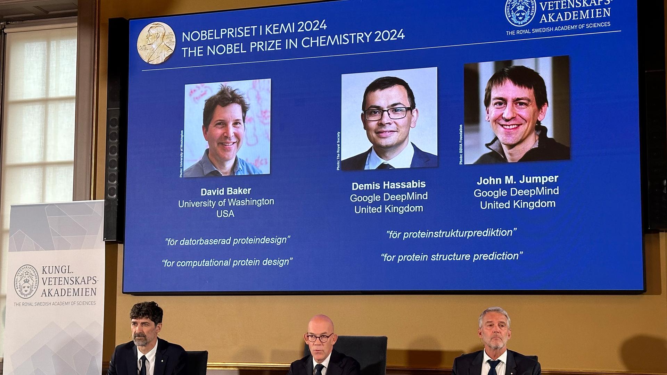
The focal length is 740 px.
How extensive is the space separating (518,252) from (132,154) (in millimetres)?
2703

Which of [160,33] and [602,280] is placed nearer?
[602,280]

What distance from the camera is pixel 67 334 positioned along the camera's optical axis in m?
4.90

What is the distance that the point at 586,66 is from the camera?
14.6ft

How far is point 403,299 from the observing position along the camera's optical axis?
4641mm

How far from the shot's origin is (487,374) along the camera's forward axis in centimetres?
358

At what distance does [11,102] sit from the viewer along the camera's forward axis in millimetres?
6137

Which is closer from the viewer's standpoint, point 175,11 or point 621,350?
point 621,350

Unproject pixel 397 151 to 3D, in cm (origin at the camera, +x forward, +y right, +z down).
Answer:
(471, 41, -23)

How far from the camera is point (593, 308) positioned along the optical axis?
4.33 m

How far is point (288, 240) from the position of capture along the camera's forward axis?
483 cm

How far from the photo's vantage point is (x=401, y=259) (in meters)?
4.61

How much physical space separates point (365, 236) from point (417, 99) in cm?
93

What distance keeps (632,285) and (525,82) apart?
136 centimetres

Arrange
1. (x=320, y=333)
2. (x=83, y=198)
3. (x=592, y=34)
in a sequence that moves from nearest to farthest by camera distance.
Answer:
(x=320, y=333) → (x=592, y=34) → (x=83, y=198)

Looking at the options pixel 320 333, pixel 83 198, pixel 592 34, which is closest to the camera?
pixel 320 333

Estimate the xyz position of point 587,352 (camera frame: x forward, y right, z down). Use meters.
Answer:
(4.32, 1.49, 0.97)

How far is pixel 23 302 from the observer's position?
5.07 m

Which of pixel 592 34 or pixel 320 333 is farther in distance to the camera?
pixel 592 34

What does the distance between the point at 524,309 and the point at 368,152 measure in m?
1.36

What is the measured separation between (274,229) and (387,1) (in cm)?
167

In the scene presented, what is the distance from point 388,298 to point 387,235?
399 millimetres

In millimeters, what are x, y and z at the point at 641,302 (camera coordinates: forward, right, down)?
(4262, 1778, 667)
